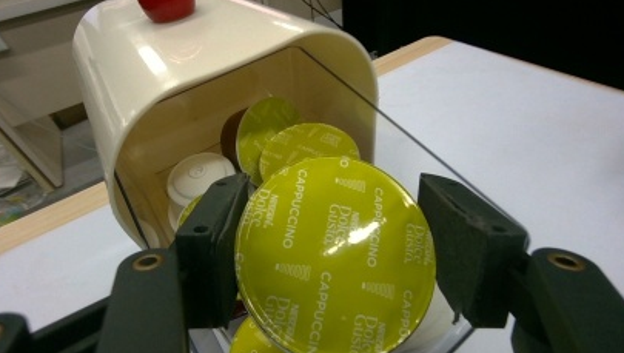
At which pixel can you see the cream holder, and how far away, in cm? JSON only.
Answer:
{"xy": [211, 74], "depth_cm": 11.2}

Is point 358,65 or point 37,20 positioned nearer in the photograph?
point 358,65

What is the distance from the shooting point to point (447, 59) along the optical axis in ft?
1.742

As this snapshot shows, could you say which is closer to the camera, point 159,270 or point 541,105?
point 159,270

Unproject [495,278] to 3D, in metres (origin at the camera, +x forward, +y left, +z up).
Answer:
(0.073, -0.040, -0.022)

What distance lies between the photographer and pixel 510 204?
12.39 inches

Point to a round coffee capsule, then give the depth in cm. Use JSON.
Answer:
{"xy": [335, 256], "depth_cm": 8.4}

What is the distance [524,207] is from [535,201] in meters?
0.014

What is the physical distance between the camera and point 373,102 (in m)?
0.170

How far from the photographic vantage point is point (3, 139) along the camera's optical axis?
1.329 meters

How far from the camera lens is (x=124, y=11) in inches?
7.07

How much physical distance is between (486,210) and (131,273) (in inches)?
3.07

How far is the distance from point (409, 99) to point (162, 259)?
44.7 centimetres

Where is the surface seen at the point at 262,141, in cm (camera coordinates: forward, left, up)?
(18.5, 2.7, 2.0)

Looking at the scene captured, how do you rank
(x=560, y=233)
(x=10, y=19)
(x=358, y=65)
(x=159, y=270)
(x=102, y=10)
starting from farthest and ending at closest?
1. (x=10, y=19)
2. (x=560, y=233)
3. (x=102, y=10)
4. (x=358, y=65)
5. (x=159, y=270)

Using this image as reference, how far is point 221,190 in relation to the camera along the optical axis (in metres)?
0.090

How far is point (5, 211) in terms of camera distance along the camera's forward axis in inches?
55.57

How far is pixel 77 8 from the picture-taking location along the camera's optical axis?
1215mm

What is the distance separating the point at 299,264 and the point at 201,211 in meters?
0.027
